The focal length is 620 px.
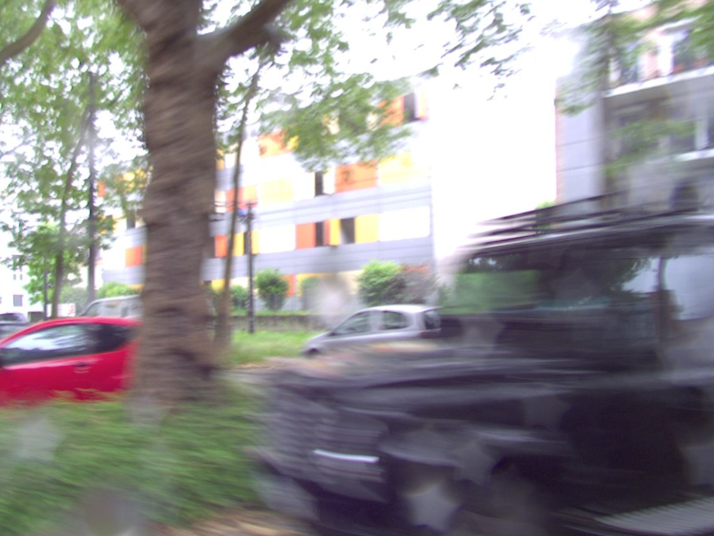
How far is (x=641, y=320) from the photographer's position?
2.88 metres

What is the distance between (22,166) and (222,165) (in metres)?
29.2

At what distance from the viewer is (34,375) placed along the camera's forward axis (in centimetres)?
706

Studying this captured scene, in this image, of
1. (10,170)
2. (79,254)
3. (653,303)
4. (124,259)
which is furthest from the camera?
(124,259)

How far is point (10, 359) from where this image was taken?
22.9ft

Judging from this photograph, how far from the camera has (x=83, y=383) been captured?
7302mm

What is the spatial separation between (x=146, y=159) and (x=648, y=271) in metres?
4.24

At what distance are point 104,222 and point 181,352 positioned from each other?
20282 mm

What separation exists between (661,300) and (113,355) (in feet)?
21.3

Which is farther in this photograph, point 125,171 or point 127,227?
point 127,227

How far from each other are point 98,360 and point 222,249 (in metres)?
31.7

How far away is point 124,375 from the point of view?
24.8 feet

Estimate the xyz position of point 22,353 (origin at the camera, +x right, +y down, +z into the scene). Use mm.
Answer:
(-4062, 997, 7050)

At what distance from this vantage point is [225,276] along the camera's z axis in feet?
127

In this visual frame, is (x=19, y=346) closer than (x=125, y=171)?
Yes

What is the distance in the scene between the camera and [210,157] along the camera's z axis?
563 centimetres

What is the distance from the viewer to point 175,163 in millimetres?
5357

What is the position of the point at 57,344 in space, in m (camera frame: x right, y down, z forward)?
(-3.76, 0.92, 7.35)

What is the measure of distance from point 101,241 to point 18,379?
18.6 meters

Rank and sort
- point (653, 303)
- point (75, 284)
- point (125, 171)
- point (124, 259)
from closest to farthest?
point (653, 303)
point (125, 171)
point (75, 284)
point (124, 259)

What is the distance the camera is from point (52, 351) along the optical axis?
23.7 feet

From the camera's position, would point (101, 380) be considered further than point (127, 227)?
No

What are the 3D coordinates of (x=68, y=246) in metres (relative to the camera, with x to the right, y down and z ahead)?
(-11.41, -0.82, 23.31)
